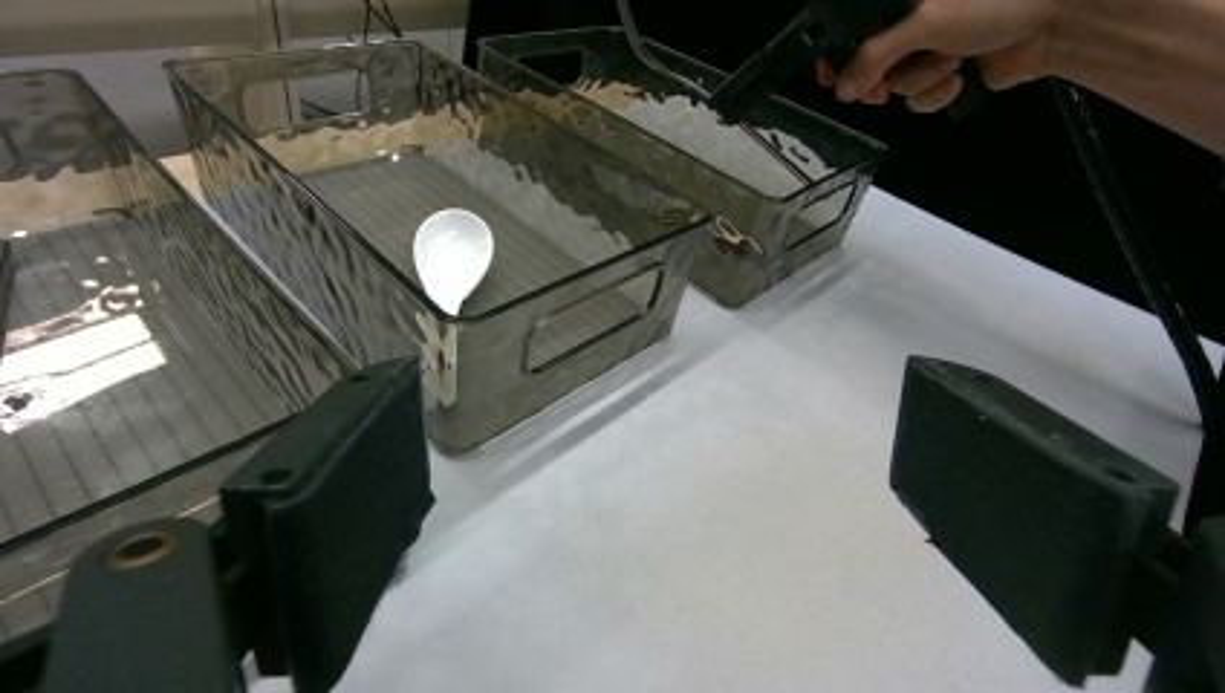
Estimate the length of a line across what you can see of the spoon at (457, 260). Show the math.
Actual size ≈ 4.5 cm
Edge pixels: (416, 232), (480, 277)
Apparent size = √((480 - 416)² + (277 - 232)²) = 78 px
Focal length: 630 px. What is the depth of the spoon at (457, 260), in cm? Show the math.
Depth = focal length · actual size / apparent size = 630 · 4.5 / 78 = 36.3 cm
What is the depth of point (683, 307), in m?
0.375
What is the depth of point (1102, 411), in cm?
37.3
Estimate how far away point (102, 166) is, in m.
0.328
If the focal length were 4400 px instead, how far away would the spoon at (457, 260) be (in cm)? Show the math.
Depth = focal length · actual size / apparent size = 4400 · 4.5 / 78 = 253.8 cm
